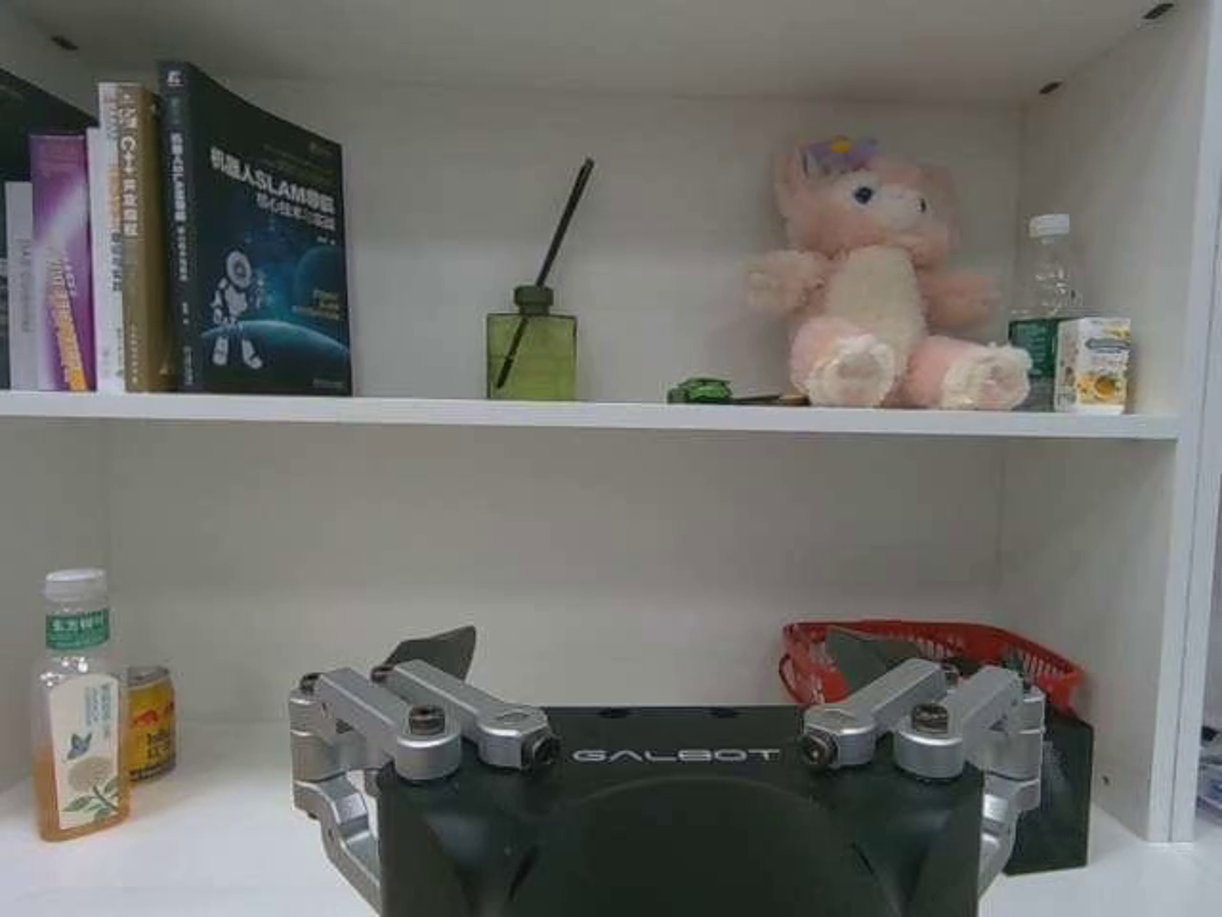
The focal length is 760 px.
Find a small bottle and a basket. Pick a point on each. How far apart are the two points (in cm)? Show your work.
Small bottle: pixel (531, 342), depth ≈ 74.6 cm
Basket: pixel (812, 679), depth ≈ 68.0 cm
Gap in the image plane ≈ 40.9 cm
Depth gap = 74.6 − 68.0 = 6.6 cm
Total distance = √(gap in the image plane² + depth gap²) = √(40.9² + 6.6²) = 41.4 cm
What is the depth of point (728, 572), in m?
0.81
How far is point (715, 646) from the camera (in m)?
0.82
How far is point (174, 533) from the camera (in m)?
0.78
